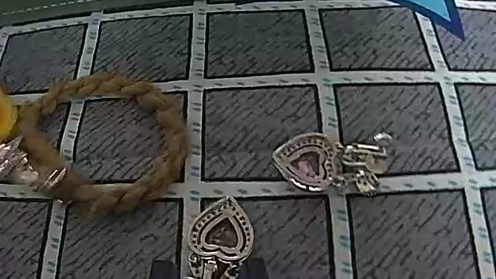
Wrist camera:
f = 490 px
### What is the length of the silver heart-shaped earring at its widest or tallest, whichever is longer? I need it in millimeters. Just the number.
35

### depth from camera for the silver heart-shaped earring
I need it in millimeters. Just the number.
144

